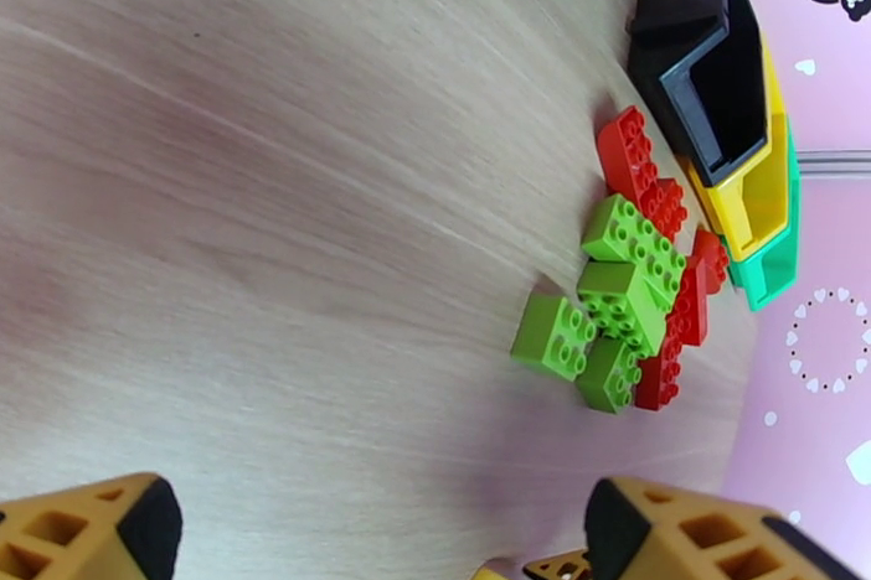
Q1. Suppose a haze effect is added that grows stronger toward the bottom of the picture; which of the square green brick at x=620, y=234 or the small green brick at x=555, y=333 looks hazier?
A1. the small green brick

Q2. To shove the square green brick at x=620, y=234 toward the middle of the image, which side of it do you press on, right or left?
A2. right

